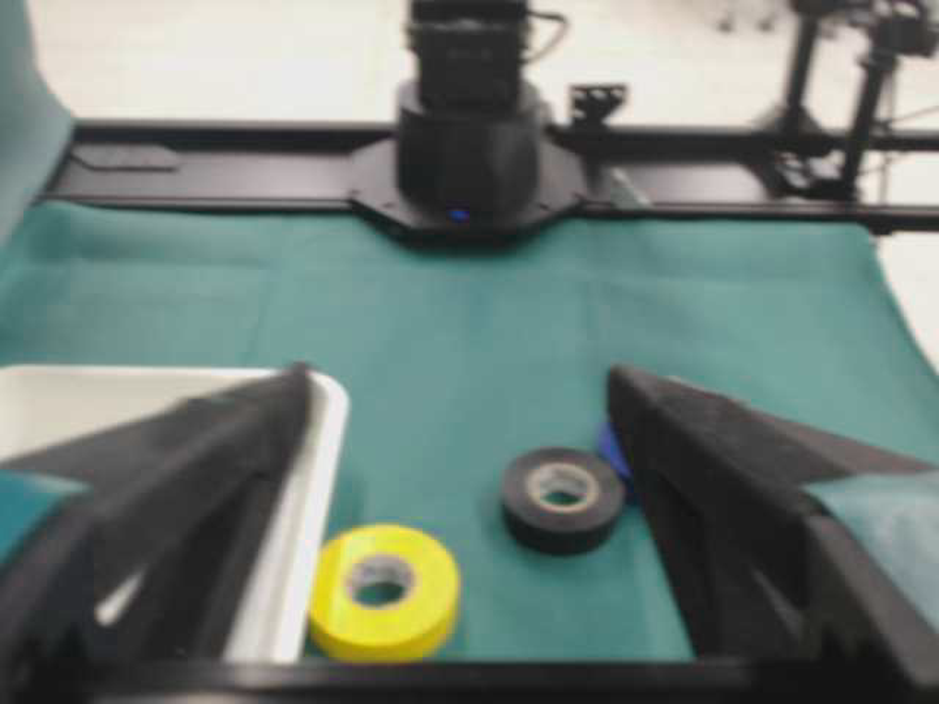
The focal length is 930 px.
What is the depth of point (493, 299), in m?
0.701
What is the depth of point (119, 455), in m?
0.109
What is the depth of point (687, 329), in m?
0.672
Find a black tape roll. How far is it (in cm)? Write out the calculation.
Location: (562, 495)
Edge pixels: (502, 500), (622, 500)
Apparent size = 622 - 502 = 120 px
Physical size ≈ 6.5 cm
Depth = focal length × physical size / apparent size = 930 × 6.5 / 120 = 50.4 cm
